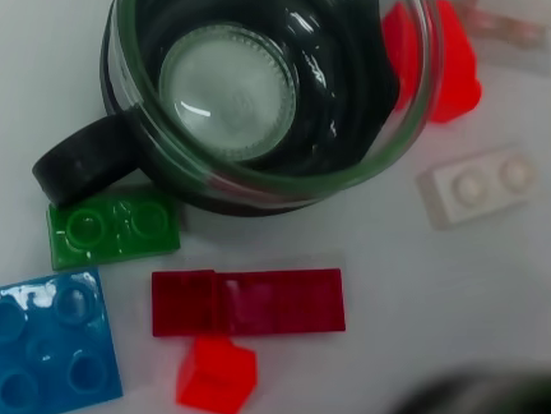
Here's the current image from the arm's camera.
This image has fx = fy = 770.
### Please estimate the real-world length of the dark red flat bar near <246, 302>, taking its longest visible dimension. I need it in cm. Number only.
4.9

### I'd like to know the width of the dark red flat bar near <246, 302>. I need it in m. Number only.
0.016

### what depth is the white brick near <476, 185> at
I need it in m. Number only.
0.220

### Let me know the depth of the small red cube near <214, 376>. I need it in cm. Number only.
18.6

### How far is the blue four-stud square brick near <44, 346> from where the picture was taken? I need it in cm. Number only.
18.4

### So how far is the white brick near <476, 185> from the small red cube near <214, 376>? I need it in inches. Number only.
3.7

